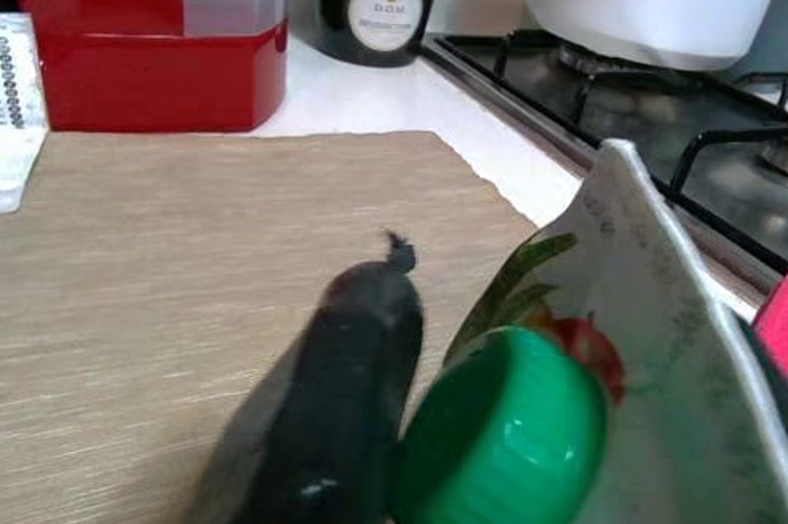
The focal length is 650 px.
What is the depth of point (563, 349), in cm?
8.4
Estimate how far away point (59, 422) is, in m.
0.176
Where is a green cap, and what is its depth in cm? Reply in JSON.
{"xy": [502, 444], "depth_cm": 6.7}
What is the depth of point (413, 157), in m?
0.363
